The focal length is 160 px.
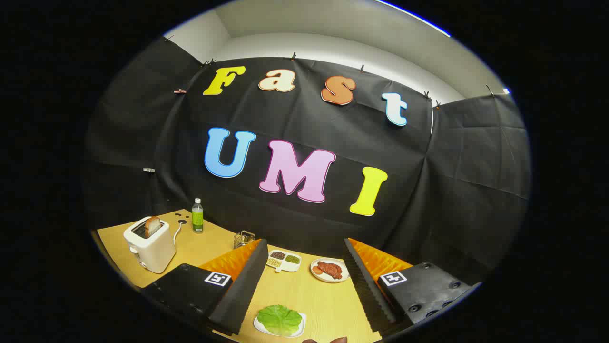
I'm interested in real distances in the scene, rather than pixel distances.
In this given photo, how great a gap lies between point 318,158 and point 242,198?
49.2cm

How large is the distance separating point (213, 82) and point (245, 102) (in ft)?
1.522

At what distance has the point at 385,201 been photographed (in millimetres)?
805

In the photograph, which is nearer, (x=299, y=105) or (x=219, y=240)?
(x=219, y=240)

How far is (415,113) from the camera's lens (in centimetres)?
76.8

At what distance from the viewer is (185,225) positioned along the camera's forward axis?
652 mm

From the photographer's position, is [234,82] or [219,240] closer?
[219,240]

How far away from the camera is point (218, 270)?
7.4 centimetres

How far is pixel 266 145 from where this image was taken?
803 mm

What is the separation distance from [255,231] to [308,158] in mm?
562

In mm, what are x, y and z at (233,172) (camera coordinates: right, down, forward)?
(-424, -36, 814)

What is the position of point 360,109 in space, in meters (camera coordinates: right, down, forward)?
(0.299, -0.450, 0.781)

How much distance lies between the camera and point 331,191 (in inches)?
31.71

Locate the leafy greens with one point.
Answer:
(279, 319)

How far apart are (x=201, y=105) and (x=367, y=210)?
1.361 metres

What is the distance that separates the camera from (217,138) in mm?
812

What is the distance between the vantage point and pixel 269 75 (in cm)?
79.1
